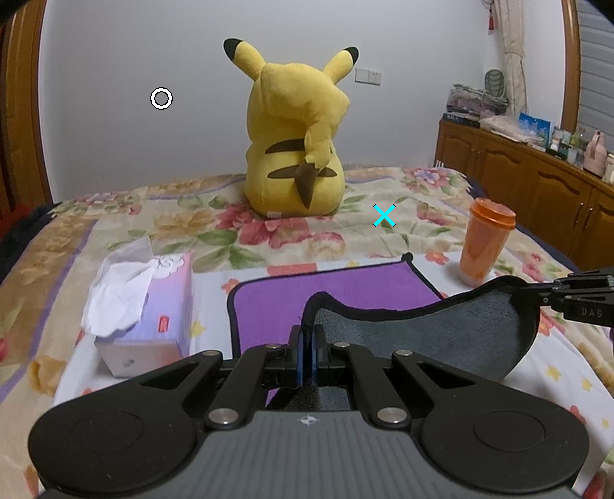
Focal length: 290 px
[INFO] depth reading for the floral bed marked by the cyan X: 67.7 cm
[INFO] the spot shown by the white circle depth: 115.5 cm
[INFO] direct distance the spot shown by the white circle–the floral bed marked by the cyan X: 131.1 cm
